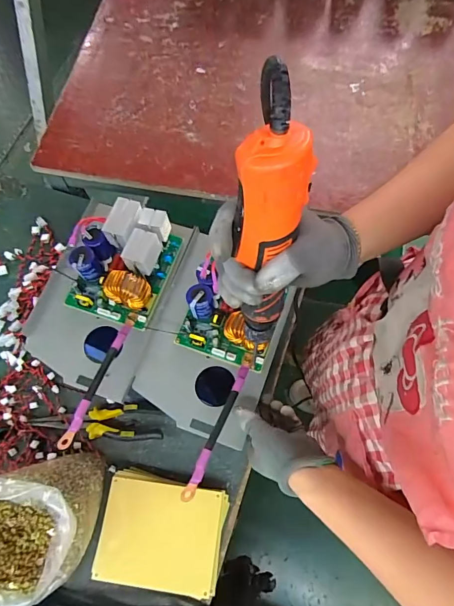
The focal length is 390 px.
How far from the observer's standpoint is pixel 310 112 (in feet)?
2.35

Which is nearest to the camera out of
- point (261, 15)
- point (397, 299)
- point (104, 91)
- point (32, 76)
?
point (397, 299)

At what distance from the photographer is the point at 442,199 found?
1.162 feet

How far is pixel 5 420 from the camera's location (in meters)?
0.58

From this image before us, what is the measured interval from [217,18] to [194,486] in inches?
33.16

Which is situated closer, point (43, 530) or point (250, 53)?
point (43, 530)

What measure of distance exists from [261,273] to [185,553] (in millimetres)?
415

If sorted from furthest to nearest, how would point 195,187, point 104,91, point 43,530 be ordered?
point 104,91, point 195,187, point 43,530

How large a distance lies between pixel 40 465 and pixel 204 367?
0.813 feet

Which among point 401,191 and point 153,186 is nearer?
point 401,191

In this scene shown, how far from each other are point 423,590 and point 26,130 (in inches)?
78.20

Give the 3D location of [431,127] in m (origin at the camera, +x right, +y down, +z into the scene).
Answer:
(0.343, -0.292, 0.681)

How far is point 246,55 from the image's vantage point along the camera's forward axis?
0.76 meters

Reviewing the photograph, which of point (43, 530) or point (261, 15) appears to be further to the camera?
point (261, 15)

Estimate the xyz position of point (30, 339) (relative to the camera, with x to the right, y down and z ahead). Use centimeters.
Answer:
(-27.2, 5.1, 54.4)

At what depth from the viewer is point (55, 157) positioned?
2.222ft

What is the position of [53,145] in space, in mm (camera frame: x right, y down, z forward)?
(-294, -266, 690)

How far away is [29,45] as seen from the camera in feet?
3.14

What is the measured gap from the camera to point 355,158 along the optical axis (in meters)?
0.66

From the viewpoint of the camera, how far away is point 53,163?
0.67 m

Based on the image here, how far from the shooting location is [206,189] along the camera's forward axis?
65.4cm

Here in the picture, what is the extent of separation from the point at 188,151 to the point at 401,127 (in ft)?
1.19

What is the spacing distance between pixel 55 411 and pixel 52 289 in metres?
0.18
